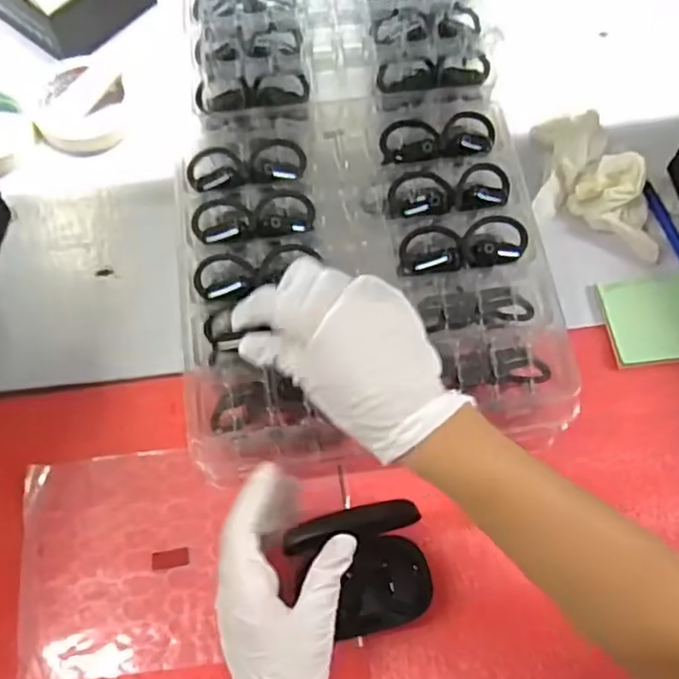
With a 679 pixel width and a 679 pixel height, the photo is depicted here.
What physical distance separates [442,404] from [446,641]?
0.571ft

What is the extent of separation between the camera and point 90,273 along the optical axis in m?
0.55

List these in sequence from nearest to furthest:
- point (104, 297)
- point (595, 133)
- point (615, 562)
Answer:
point (615, 562) → point (104, 297) → point (595, 133)

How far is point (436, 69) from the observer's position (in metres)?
0.54

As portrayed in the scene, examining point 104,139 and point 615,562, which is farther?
point 104,139

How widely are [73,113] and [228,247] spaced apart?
0.27m

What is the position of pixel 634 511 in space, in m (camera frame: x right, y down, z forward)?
(0.212, 0.126, 0.444)

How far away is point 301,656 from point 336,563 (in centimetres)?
5.6

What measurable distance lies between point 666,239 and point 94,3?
55.9 cm

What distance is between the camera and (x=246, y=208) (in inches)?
19.20

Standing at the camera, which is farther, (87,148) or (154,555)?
(87,148)

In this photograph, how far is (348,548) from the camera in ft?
1.19

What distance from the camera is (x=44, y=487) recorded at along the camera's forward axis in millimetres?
455

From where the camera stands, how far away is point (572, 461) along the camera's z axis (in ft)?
1.52

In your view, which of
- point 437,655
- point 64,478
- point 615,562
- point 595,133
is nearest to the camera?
point 615,562

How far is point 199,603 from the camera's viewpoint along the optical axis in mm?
415

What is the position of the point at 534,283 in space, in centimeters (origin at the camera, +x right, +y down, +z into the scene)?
(13.7, -3.4, 46.1)

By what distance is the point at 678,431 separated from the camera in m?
0.47

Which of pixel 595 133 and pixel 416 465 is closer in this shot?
pixel 416 465

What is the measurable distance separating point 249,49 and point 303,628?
0.44 meters

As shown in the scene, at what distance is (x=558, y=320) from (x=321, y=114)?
0.883 feet

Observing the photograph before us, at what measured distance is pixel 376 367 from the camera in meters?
0.35

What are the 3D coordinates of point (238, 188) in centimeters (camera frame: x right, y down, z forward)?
(-7.4, -10.4, 49.6)
